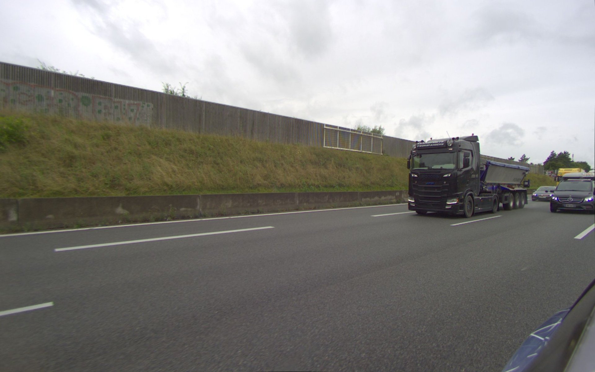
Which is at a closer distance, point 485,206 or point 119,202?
point 119,202

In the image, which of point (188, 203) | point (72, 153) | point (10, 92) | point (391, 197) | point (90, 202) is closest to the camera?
point (90, 202)

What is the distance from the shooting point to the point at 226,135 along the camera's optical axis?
76.6 ft

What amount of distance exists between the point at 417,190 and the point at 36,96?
20.8 m

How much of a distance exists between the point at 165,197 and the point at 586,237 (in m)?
14.1

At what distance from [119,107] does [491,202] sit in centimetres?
2246

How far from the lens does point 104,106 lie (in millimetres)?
19003

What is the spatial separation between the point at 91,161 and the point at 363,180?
20085mm

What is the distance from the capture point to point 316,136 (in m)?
31.0

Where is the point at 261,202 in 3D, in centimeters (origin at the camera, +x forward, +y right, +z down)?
(1594, -165, 102)

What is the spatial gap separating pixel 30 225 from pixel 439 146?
1589 centimetres

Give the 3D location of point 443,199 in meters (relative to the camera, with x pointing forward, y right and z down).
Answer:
(14.15, 6.89, 0.76)

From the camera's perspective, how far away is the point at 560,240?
26.9 feet

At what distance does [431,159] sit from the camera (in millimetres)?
16096

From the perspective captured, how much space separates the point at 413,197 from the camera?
15.4 meters

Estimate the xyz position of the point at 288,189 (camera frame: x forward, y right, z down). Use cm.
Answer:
(2096, -34, 46)

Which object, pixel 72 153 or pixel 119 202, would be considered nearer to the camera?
pixel 119 202

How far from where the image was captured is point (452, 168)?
1395 cm

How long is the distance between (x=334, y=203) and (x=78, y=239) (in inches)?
559

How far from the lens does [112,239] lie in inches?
317

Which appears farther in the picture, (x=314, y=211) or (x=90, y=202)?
(x=314, y=211)

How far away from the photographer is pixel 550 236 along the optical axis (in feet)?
28.7

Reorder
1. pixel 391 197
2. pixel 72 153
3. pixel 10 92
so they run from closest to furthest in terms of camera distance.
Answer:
pixel 72 153
pixel 10 92
pixel 391 197
